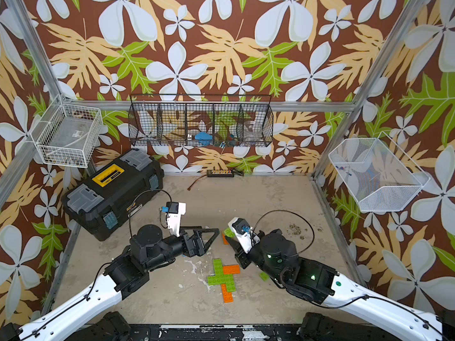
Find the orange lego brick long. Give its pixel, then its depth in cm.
(228, 297), 84.2 cm
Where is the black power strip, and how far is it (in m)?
(210, 173), 1.226 m
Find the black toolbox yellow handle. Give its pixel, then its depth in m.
(97, 206), 0.884 m
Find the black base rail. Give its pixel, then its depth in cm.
(284, 338), 75.8 cm
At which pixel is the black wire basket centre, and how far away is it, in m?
(177, 119), 1.004 m
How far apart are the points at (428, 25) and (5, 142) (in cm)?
127.1
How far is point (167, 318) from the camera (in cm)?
80.3
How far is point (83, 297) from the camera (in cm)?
47.4
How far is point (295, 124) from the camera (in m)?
1.037
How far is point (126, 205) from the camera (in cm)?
96.3
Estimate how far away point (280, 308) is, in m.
0.824
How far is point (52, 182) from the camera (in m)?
0.909
